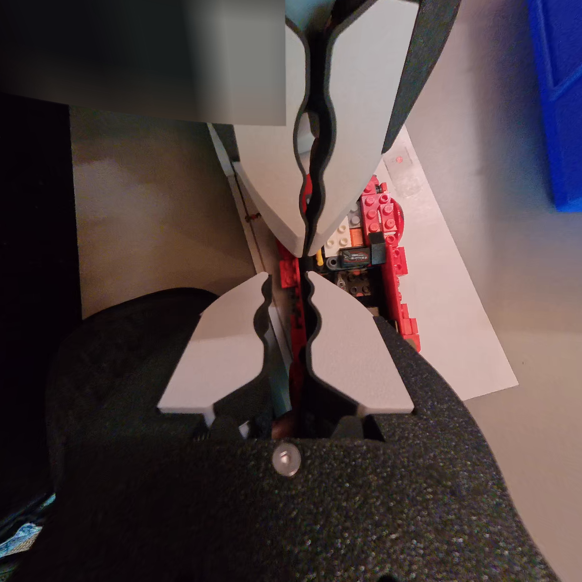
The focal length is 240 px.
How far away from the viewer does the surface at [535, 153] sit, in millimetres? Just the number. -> 161
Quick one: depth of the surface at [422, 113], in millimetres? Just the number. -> 169
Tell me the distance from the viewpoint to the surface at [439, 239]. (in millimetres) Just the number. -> 157
